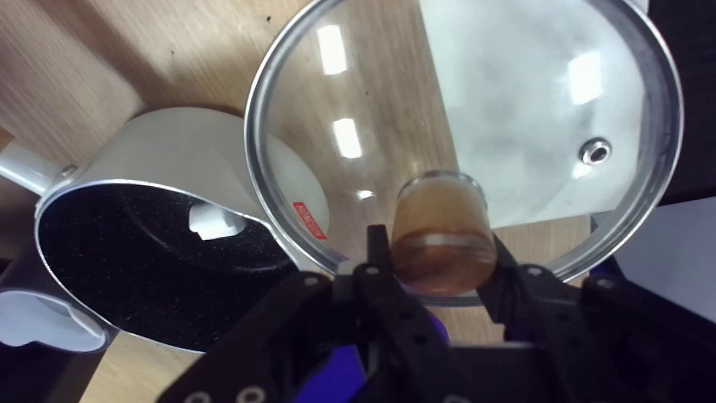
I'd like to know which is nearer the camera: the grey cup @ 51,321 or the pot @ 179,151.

The pot.

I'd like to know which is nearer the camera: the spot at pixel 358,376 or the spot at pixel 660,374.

The spot at pixel 660,374.

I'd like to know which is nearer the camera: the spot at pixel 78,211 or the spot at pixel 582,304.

The spot at pixel 582,304.

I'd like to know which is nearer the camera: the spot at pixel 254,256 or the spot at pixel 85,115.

The spot at pixel 85,115.

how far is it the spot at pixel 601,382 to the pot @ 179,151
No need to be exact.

~8 in.

